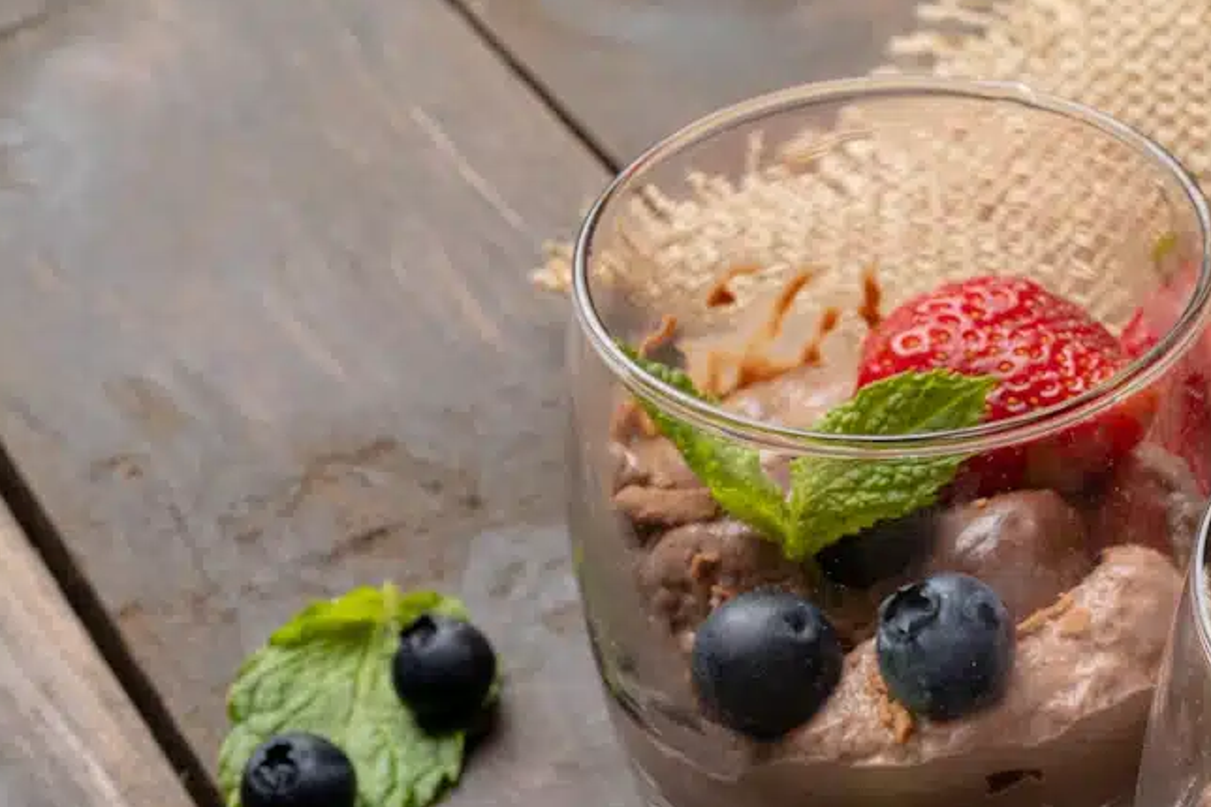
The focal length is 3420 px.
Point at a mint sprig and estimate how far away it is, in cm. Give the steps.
Position in the image: (828, 478)
Edge pixels: (696, 478), (982, 414)
Apparent span = sqrt((982 - 696)^2 + (478 - 414)^2) = 293 px
Physical span ≈ 3.1 cm
Depth = focal length * physical span / apparent span = 3420 * 3.1 / 293 = 36.2 cm
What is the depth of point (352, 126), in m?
0.531
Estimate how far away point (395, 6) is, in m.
0.553
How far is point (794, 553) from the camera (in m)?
0.367
